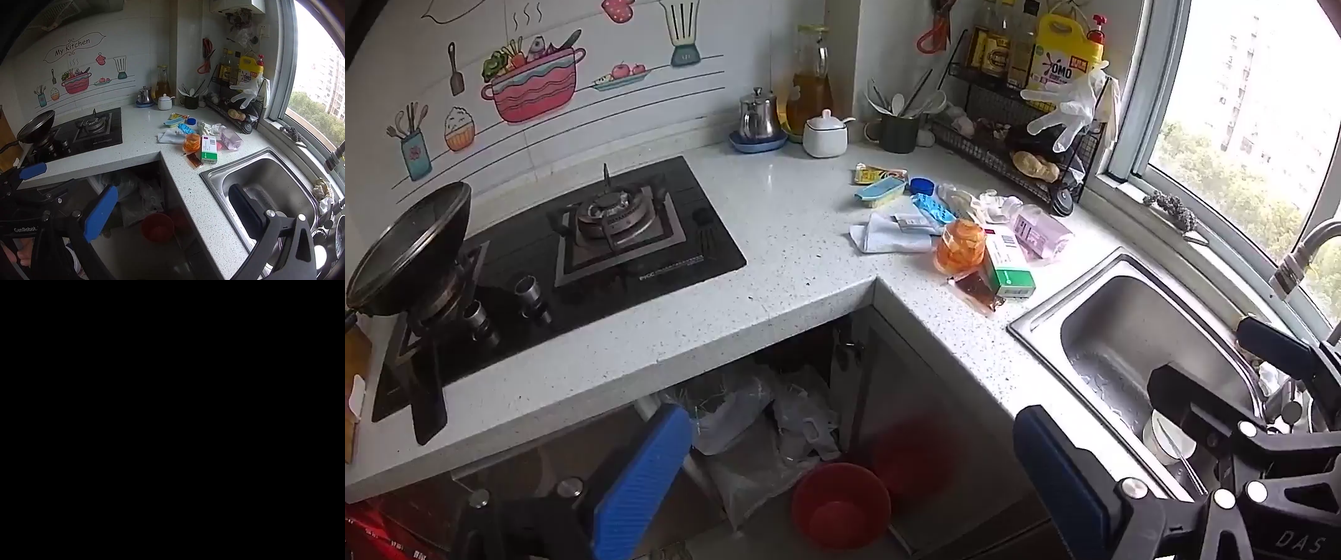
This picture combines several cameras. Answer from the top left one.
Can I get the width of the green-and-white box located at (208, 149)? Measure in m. I'd estimate 0.061 m.
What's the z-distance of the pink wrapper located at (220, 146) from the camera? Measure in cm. Around 51.6 cm.
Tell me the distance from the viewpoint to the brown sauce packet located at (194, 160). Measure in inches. Roughly 17.8 in from the viewpoint.
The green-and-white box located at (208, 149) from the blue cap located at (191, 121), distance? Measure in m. The distance is about 0.242 m.
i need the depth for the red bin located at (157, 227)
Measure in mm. The red bin located at (157, 227) sits about 893 mm away.
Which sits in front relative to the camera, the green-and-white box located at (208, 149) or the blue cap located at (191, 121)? I'd say the green-and-white box.
